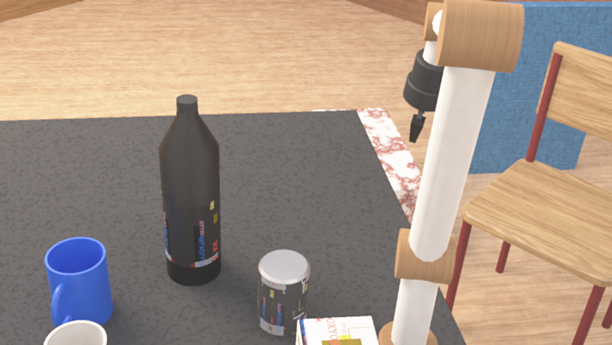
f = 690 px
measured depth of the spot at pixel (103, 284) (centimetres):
99
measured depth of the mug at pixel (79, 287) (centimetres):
96
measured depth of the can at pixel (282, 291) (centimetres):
97
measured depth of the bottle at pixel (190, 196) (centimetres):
101
